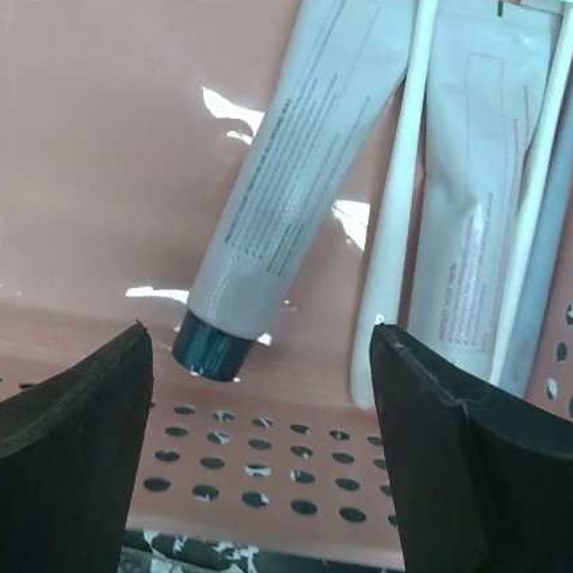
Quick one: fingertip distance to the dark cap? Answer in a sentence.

The gap is 5.9 cm.

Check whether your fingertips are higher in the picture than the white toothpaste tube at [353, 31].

No.

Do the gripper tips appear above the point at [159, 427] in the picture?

Yes.

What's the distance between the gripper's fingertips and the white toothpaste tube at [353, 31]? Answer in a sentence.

It measures 11.5 cm.

